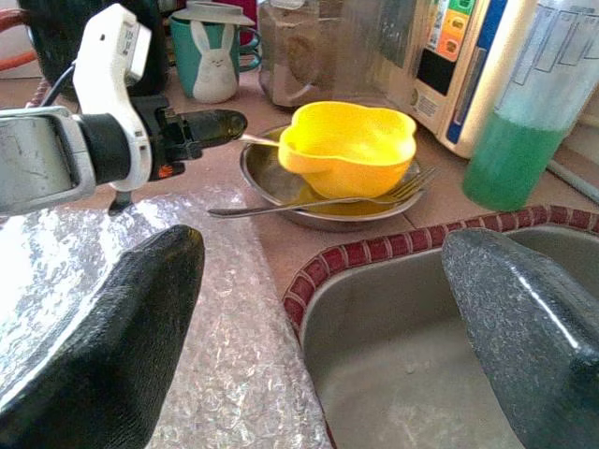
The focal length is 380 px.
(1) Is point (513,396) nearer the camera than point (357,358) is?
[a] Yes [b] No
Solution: a
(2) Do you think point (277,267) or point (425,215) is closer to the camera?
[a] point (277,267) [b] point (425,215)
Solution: a
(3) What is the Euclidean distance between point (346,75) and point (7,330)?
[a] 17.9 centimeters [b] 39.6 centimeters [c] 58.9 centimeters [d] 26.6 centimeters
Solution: b
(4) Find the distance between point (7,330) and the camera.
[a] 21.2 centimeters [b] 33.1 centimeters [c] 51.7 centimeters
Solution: a
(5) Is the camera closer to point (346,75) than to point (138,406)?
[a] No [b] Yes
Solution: a
